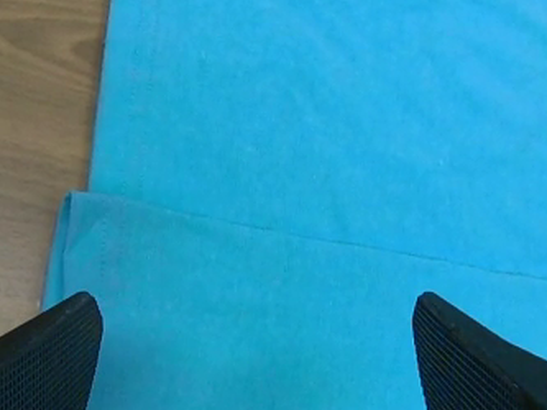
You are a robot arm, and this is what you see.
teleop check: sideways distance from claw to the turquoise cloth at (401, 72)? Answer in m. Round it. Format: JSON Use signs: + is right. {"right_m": 0.06}
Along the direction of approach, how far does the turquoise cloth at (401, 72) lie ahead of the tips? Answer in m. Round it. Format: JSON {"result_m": 0.15}
